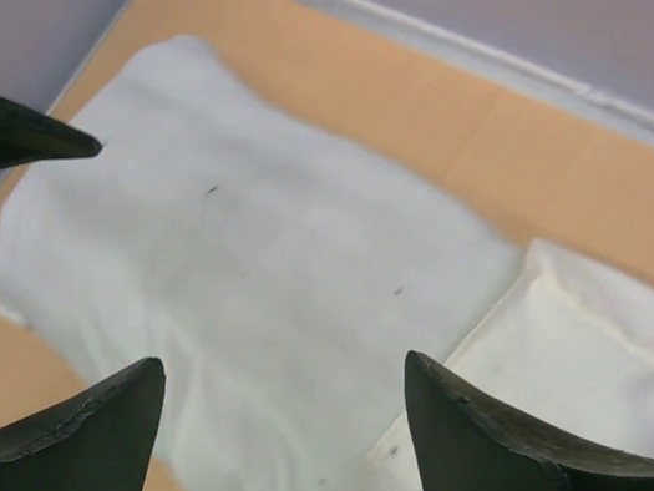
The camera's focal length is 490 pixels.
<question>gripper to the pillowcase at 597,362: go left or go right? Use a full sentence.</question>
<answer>The pillowcase at 597,362 lies to the gripper's right.</answer>
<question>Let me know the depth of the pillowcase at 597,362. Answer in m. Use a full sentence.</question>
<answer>The distance between the lens and the pillowcase at 597,362 is 0.27 m.</answer>
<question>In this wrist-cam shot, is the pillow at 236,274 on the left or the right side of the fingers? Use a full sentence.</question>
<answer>In the photo, the pillow at 236,274 is found to the left of the gripper.</answer>
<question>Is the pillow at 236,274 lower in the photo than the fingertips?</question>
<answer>No.</answer>
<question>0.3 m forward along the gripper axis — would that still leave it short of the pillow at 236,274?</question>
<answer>no</answer>
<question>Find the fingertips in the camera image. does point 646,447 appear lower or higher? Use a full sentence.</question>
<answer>Point 646,447 is lower in the camera image.</answer>
